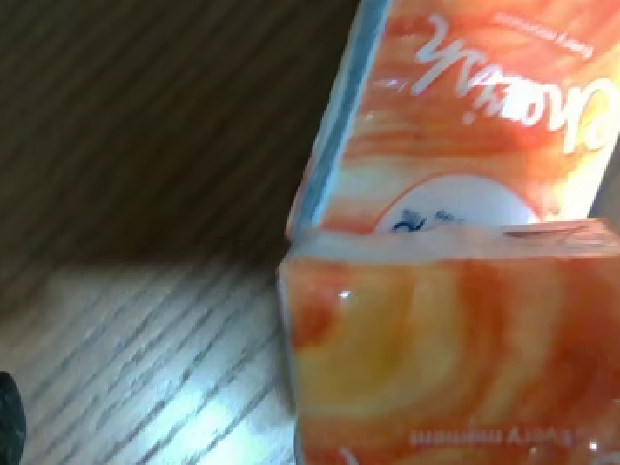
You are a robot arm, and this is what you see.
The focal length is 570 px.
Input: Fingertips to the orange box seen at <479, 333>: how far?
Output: Something like 3.7 cm.
